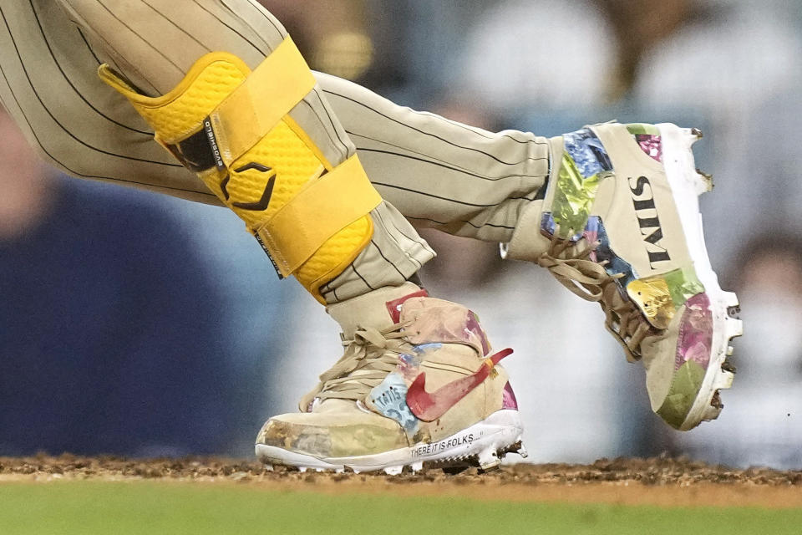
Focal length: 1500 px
[request] What's the range from the camera to the yellow velcro strap seen at (x=261, y=101) in metres? Round it. Leave out the unit.
[reply] 1.3
[request] What is the real-world size of the yellow ankle guard at its longest in metres? Round it. Leave out the unit.
[reply] 0.3
[request] I'd like the real length of the baseball cleat seen at (x=640, y=256), please. I need it in metres. Round it. Leave out the unit.
[reply] 0.3
[request] How far off is the yellow velcro strap seen at (x=261, y=101) from the baseball cleat seen at (x=640, y=256) in metres? Round it. Leave out the unit.
[reply] 0.5
[request] Camera distance of the yellow ankle guard in metres? Round it. Leave out the unit.
[reply] 1.3
